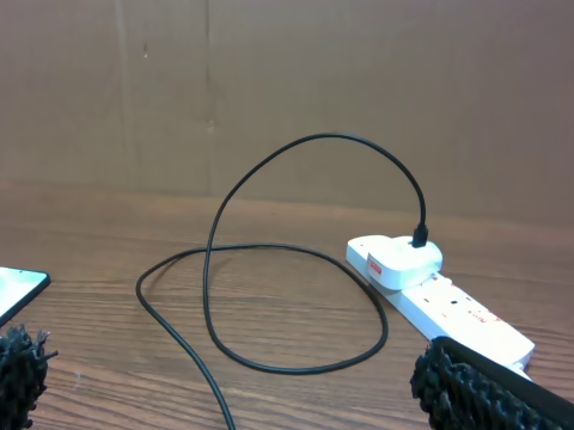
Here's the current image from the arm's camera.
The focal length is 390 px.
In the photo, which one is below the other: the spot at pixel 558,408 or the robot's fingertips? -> the spot at pixel 558,408
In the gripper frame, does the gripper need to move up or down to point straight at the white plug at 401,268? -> down
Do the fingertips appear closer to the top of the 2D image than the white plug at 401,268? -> no
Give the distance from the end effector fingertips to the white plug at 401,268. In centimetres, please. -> 31.6
